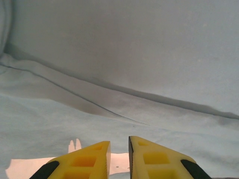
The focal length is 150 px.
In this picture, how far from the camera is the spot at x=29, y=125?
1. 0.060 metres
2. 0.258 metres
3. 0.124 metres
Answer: 3
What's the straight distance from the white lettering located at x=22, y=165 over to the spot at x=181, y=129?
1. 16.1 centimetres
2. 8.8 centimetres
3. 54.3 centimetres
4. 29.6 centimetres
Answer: 1
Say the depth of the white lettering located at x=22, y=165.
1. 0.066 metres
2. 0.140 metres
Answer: 2
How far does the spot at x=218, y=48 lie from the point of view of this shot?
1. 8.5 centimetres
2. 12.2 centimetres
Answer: 2
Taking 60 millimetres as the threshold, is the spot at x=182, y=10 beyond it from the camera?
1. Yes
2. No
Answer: 1
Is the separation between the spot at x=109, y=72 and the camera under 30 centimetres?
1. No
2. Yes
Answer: 2
